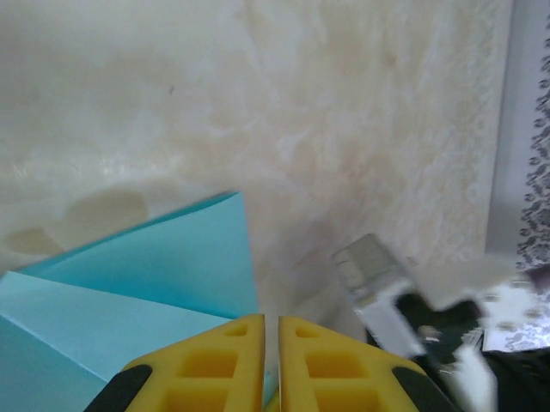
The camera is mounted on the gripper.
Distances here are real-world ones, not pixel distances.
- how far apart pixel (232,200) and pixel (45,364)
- approx 3.3in
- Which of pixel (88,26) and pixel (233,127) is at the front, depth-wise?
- It's pixel (88,26).
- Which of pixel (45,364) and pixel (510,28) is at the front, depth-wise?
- Looks like pixel (45,364).
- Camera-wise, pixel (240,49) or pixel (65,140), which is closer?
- Pixel (65,140) is nearer.
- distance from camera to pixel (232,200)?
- Maybe 5.6in.
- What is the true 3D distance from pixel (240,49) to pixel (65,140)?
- About 3.0in, straight-line.
